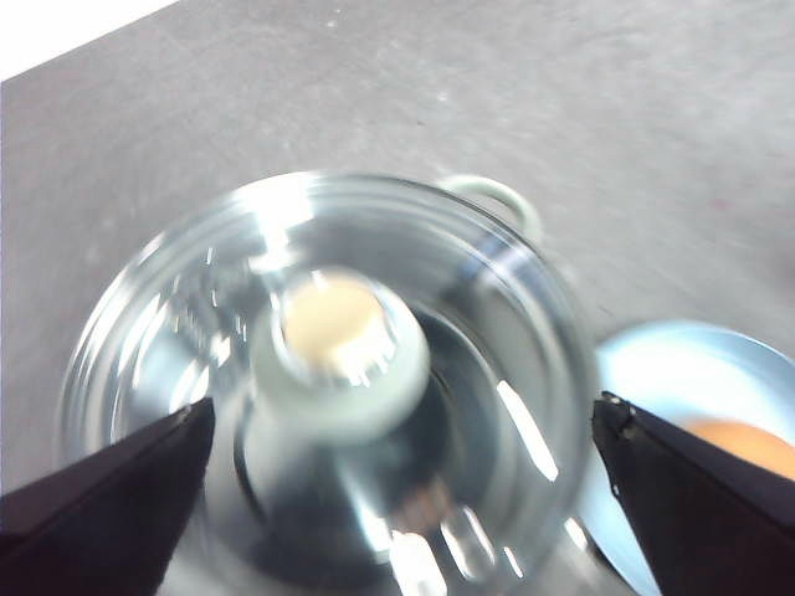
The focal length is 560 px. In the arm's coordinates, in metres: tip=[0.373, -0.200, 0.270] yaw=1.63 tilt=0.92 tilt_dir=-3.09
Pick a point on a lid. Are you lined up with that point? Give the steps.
Lid: at (163, 323)
Spot straight below the gripper: (403, 561)
Error right in the picture: about -0.119 m
Error up in the picture: about 0.091 m
Picture right, in the arm's axes = (cos(yaw), sin(yaw)) = (cos(1.63), sin(1.63)) = (-0.059, 0.998)
Picture up, in the arm's axes = (-sin(yaw), cos(yaw)) = (-0.998, -0.059)
Move = error right * picture right + error up * picture up = -0.119 * (-0.059, 0.998) + 0.091 * (-0.998, -0.059) = (-0.084, -0.124) m
Goal = tip + move = (0.373, -0.200) + (-0.084, -0.124) = (0.289, -0.324) m
Distance to move = sqrt((-0.084)^2 + (-0.124)^2) = 0.150 m
Lined up (within 0.02 m)? 0.150 >= 0.02, so no
